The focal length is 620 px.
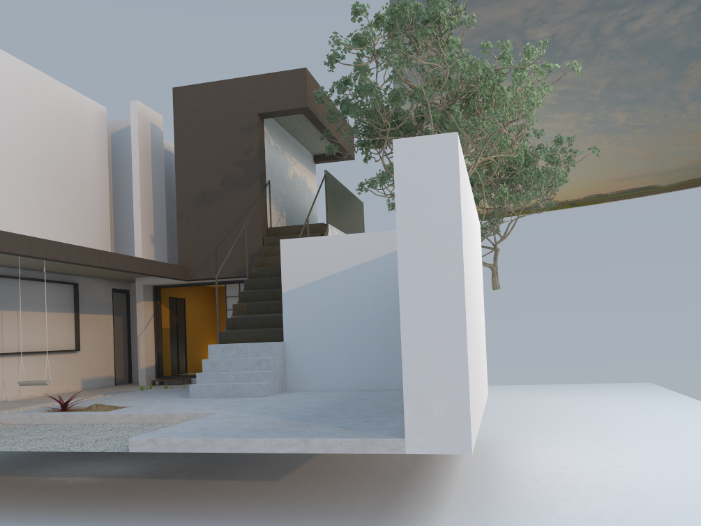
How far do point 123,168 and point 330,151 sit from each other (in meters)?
4.92

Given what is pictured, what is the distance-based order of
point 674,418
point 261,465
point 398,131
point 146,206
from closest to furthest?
point 261,465
point 674,418
point 398,131
point 146,206

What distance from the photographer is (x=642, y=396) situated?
12.8 metres

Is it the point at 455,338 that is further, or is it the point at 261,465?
the point at 261,465

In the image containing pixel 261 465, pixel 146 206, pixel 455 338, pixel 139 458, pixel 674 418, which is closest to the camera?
pixel 455 338

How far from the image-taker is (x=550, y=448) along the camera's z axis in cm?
766

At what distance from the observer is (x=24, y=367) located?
33.7 ft

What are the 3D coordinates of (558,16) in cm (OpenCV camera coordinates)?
(703, -829, 2163)

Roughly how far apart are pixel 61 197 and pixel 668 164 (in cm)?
1686

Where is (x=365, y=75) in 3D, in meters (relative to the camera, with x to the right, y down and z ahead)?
(0.27, -3.22, 10.98)

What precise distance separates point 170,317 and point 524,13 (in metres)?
16.6

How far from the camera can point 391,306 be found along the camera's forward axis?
8.69 meters

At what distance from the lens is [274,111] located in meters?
11.8

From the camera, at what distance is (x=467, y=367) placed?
442 cm

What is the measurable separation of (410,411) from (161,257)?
9903 millimetres

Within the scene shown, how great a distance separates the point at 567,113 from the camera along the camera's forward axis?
833 inches

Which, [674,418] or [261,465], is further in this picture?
[674,418]

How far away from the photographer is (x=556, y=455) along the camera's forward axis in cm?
721

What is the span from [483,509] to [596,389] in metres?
10.6

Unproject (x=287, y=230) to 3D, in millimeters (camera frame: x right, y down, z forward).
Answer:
(-1198, -605, 11744)

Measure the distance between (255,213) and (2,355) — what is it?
192 inches

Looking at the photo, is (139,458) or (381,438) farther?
(139,458)

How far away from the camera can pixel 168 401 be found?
8.11 m
